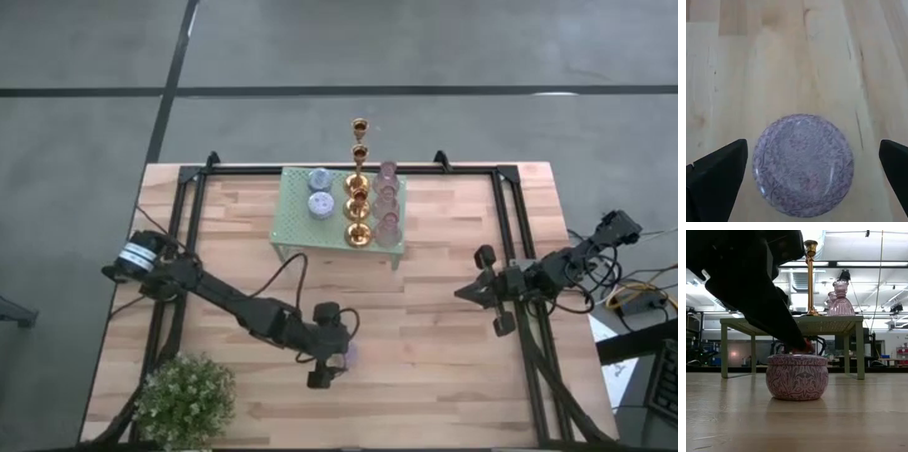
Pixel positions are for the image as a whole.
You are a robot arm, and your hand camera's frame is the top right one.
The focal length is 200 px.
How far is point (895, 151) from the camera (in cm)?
9.2
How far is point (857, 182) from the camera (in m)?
0.15
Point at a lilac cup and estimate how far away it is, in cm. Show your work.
Pixel: (803, 163)
Edges: (752, 165), (854, 165)
Apparent size = 854 - 752 = 102 px
Physical size ≈ 6.0 cm
Distance = focal length · physical size / apparent size = 200 · 6.0 / 102 = 11.8 cm
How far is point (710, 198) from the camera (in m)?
0.07
